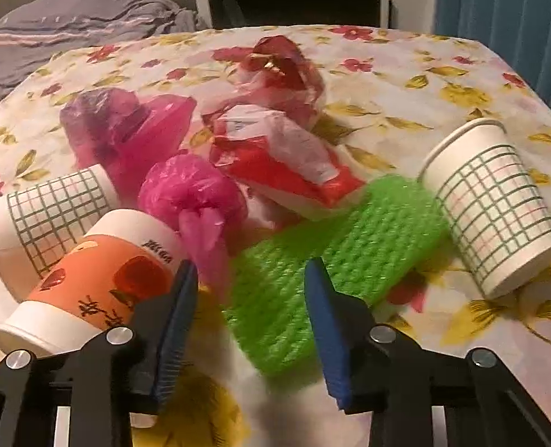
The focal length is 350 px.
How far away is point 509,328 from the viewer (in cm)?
14.8

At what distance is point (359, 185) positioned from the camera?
0.560ft

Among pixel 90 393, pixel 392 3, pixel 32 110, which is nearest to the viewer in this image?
pixel 90 393

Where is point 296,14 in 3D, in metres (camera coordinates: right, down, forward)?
(0.110, -0.932, 1.356)

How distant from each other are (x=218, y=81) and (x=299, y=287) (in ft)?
0.94

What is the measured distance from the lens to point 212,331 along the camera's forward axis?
6.40 inches

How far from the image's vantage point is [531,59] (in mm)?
492

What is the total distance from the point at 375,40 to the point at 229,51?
0.21m

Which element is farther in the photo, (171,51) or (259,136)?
(171,51)

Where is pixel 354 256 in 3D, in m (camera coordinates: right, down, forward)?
(0.036, 0.016, 0.157)

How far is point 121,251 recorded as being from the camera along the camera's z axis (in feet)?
0.42

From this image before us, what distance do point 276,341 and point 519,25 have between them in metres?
0.79

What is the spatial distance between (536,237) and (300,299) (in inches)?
4.43

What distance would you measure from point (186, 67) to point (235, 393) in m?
0.39

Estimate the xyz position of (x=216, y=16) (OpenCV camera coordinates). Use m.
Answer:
(-0.232, -0.848, 1.228)

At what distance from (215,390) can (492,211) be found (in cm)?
15.0

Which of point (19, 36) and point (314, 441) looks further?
point (19, 36)

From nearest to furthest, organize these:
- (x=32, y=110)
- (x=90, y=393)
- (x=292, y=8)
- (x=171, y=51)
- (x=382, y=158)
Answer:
1. (x=90, y=393)
2. (x=382, y=158)
3. (x=32, y=110)
4. (x=171, y=51)
5. (x=292, y=8)

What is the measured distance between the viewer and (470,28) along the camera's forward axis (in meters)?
0.76

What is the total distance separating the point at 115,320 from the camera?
10.5 centimetres

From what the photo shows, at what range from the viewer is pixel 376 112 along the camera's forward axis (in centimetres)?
29.3

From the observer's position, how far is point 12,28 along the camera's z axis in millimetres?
1143

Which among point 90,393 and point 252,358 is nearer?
point 90,393
